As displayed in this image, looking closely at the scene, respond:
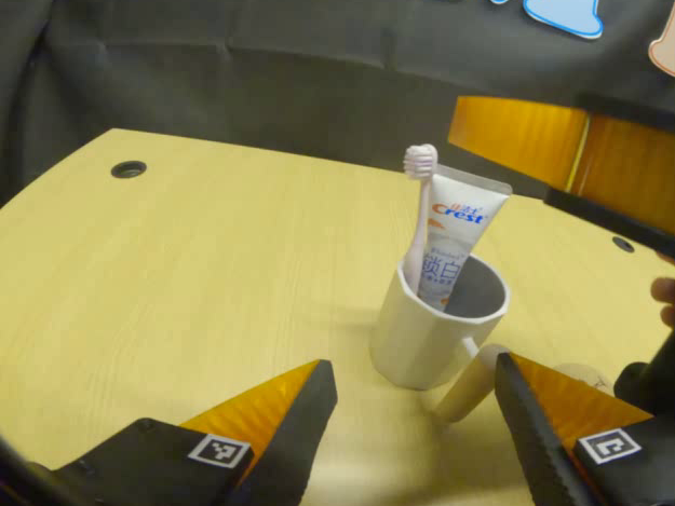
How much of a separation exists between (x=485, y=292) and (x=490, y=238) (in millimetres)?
258

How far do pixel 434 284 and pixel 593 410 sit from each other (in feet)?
0.524

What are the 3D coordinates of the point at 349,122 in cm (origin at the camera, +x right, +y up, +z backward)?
(1.4, 26.2, -57.8)

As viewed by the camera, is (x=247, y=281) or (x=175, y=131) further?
(x=175, y=131)

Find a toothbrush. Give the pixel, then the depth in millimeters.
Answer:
(421, 162), 189 millimeters

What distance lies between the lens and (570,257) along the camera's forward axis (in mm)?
464

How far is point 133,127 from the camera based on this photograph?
2.022 feet

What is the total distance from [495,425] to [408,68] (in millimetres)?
577

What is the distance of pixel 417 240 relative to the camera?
0.224 m

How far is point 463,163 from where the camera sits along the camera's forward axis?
612 mm

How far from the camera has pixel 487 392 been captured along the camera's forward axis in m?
0.184

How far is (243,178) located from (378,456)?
448mm

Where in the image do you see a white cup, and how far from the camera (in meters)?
[426,341], 0.221 meters

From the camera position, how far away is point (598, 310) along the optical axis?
36.2cm

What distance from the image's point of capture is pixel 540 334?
0.323 meters

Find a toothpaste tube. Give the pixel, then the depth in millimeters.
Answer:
(456, 228), 209 millimeters

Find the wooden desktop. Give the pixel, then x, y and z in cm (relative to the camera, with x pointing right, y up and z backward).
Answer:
[177, 265], at (-16.6, -1.9, -33.1)

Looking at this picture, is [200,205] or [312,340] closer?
[312,340]

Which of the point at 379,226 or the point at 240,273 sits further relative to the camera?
the point at 379,226

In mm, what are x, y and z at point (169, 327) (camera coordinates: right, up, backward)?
(-148, -75, -269)

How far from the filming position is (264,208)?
1.469ft
